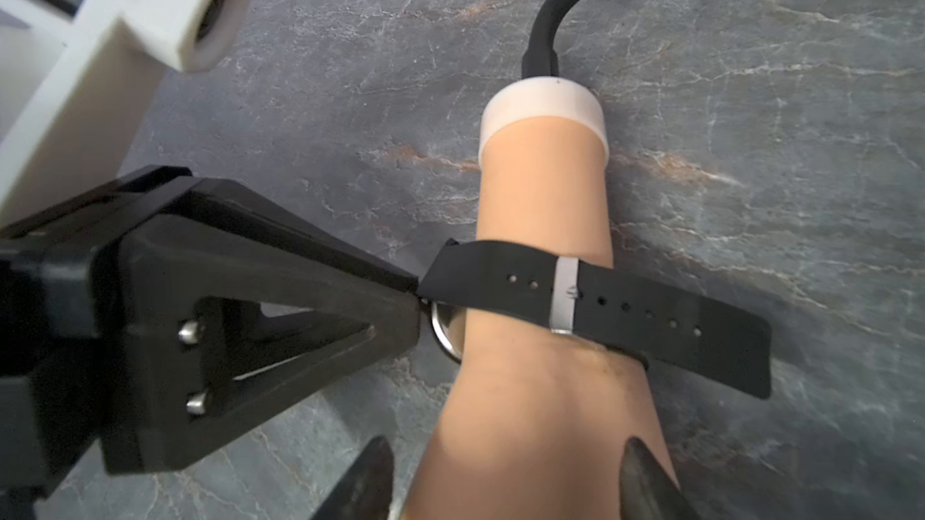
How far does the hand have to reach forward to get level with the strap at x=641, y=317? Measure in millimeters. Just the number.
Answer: 23
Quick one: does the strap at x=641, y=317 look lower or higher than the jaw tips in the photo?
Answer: Higher
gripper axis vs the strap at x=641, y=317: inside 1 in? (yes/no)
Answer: No
